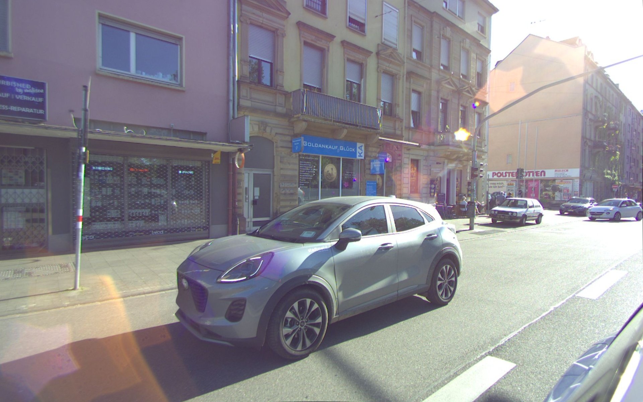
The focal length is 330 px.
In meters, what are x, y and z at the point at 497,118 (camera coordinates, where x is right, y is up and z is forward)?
(26.66, 11.16, 49.26)

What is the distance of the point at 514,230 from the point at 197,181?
13302 millimetres

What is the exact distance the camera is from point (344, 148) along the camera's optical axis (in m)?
14.7

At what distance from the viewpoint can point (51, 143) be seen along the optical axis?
27.0 feet

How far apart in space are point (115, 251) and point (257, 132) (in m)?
5.95

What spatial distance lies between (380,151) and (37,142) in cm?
1320

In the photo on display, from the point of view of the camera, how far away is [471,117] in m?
21.7

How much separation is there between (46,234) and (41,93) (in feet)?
10.8

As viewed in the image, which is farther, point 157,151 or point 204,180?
point 204,180

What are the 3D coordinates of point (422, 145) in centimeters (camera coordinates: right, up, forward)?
(583, 275, 1835)

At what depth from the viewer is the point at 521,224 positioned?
17389mm

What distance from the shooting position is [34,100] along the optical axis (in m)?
7.06

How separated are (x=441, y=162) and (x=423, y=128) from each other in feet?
7.11

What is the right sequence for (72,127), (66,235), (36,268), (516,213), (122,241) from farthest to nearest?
1. (516,213)
2. (122,241)
3. (66,235)
4. (72,127)
5. (36,268)

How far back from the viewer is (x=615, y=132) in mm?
50304

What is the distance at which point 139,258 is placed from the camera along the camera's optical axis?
7.67m

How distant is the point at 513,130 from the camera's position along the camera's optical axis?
4718 cm

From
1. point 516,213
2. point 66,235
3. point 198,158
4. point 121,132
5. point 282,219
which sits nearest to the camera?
point 282,219

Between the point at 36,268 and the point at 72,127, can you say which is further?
the point at 72,127

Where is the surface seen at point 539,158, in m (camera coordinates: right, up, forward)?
(29.75, 5.03, 44.55)

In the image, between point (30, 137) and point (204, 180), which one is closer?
point (30, 137)

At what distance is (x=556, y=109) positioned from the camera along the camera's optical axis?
141ft

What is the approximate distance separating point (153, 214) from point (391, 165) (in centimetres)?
1170
